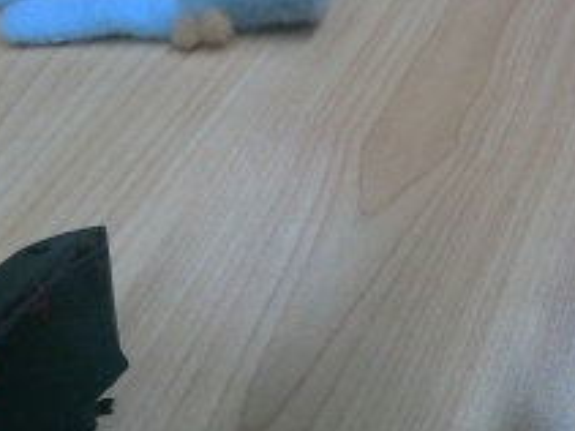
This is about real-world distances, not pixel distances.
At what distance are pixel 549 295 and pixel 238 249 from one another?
7.2cm

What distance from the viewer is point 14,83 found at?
188 mm

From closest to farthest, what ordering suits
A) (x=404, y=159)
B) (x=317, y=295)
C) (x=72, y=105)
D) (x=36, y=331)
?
1. (x=36, y=331)
2. (x=317, y=295)
3. (x=404, y=159)
4. (x=72, y=105)

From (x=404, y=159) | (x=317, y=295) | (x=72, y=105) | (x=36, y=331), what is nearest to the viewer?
(x=36, y=331)

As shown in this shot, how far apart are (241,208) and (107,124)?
0.170 ft

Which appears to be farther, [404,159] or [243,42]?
[243,42]

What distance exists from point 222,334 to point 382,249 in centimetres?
4.2

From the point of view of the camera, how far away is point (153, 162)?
6.40 inches

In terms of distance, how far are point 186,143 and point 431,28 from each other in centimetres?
8.6

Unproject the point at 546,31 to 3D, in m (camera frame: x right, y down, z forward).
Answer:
(0.081, -0.058, 0.182)

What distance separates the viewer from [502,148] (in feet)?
0.507

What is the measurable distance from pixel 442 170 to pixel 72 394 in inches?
4.14

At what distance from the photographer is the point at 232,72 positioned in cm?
18.2

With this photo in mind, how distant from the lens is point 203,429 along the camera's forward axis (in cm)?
11.7

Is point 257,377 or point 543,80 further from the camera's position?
point 543,80

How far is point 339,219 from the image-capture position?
0.145 meters

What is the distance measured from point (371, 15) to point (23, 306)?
155 mm

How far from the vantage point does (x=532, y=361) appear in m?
0.119

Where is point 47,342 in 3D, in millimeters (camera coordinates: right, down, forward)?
(-30, 16, 76)

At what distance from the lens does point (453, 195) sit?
0.481 ft

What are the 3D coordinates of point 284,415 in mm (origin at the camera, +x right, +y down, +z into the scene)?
(0, 40, 117)

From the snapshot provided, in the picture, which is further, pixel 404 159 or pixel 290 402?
pixel 404 159

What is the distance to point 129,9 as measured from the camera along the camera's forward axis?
19.1cm
